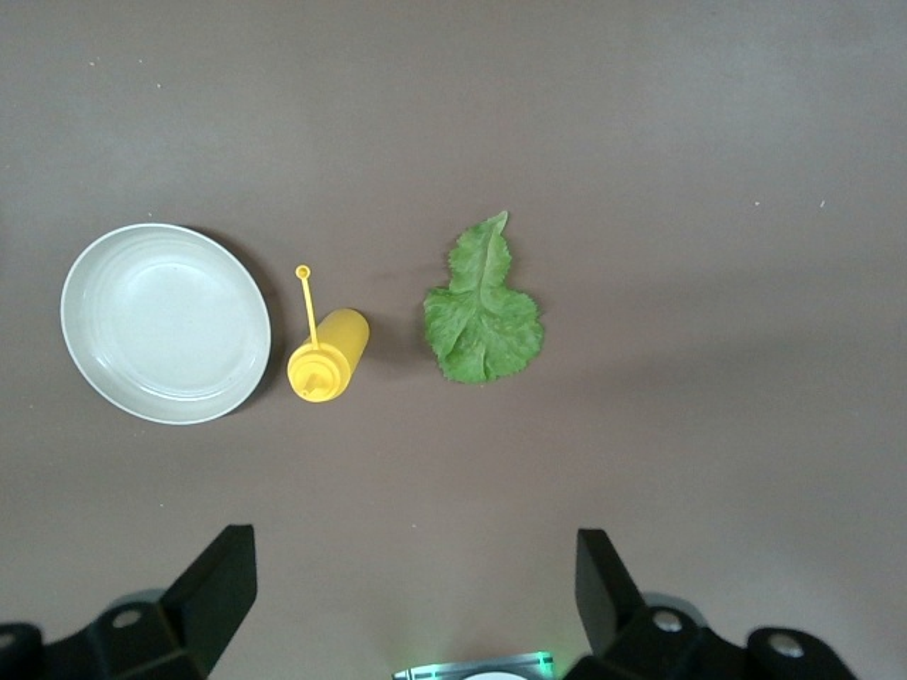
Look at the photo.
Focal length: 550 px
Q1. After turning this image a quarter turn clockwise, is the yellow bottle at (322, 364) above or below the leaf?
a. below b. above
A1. b.

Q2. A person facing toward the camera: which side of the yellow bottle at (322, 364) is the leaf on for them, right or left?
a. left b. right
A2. a.

